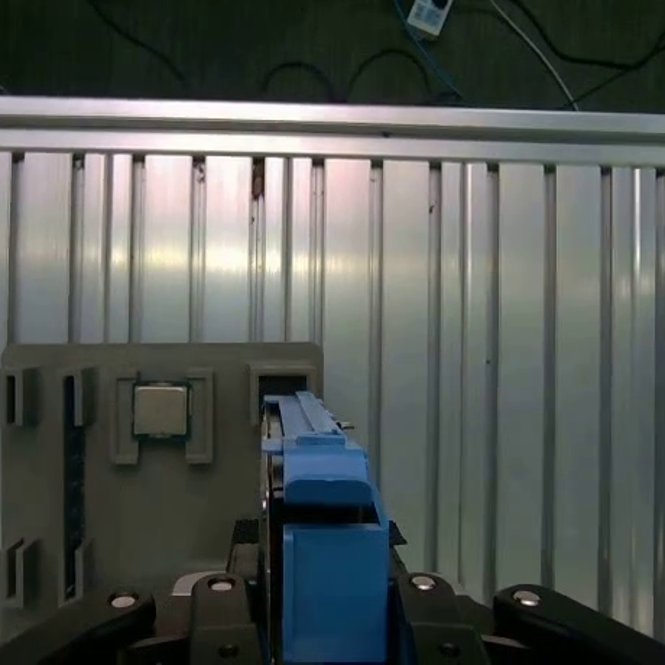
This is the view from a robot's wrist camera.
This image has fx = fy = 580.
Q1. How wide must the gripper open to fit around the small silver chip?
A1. About 1.3 inches.

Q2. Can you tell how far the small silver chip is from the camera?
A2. Roughly 14.1 inches from the viewpoint.

